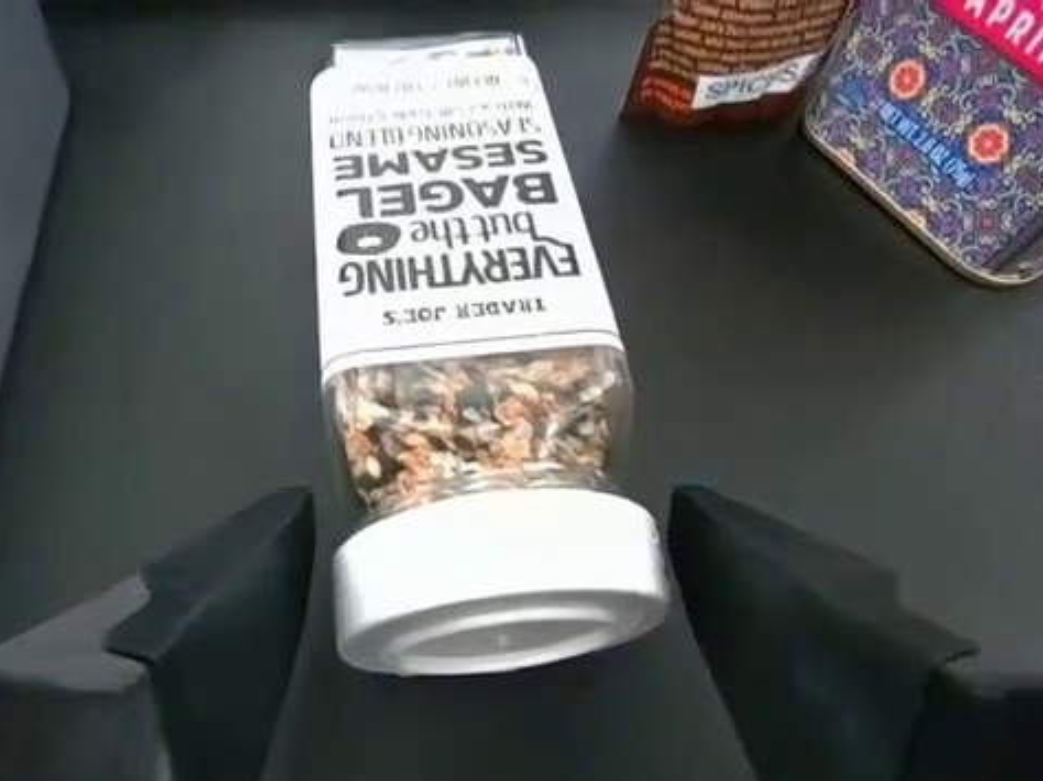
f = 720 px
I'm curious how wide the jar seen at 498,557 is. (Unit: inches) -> 1.6 inches
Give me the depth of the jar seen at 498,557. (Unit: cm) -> Around 7.9 centimetres.
